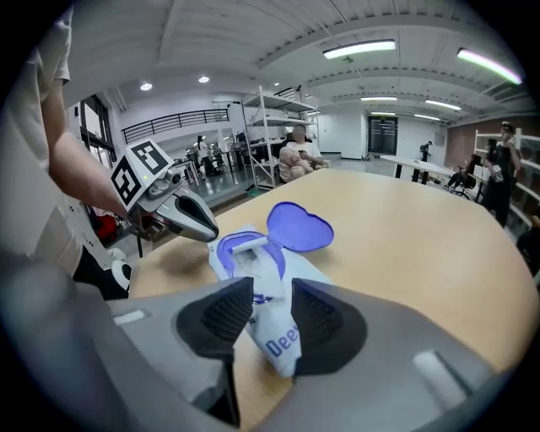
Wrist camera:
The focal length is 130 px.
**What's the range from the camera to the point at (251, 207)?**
0.41 m

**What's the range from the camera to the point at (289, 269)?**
0.14 m

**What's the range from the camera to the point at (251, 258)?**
0.15 m

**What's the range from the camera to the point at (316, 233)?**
0.18 m

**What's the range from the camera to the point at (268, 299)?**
0.12 m

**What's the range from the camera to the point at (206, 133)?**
6.86 m

